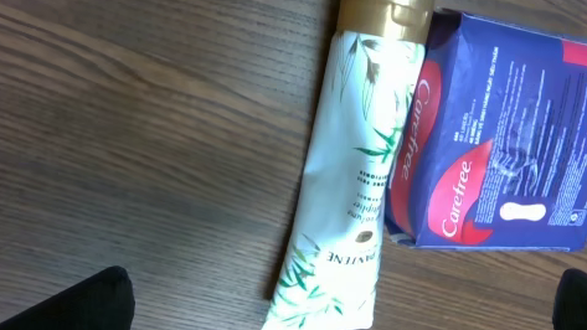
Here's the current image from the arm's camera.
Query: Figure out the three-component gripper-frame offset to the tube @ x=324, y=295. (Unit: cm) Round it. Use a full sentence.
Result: The TCP reaches the tube after a tool-frame translation of 1 centimeter left, 10 centimeters down and 10 centimeters forward.
